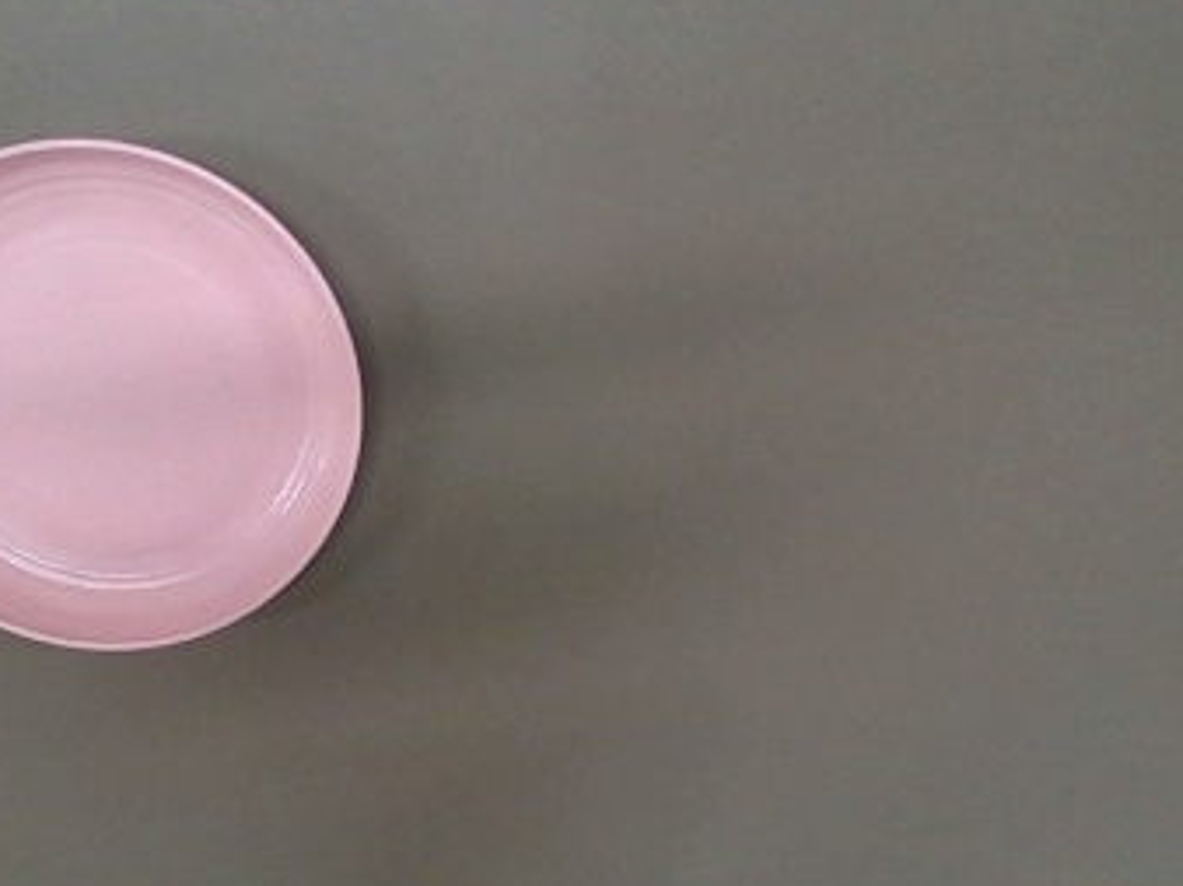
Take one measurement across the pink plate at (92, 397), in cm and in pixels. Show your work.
Actual span ≈ 19.8 cm
Edge pixels: (96, 141), (96, 649)
Span in the image = 649 - 141 = 508 px
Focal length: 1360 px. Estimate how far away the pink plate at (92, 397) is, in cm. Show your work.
Distance from the camera = focal length * actual span / span in the image = 1360 * 19.8 / 508 = 53.0 cm
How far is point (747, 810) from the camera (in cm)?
60.6
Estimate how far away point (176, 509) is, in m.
0.54
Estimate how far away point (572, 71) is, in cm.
50.2
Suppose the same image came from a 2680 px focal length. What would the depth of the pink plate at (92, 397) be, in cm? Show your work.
Distance from the camera = focal length * actual span / span in the image = 2680 * 19.8 / 508 = 104.5 cm
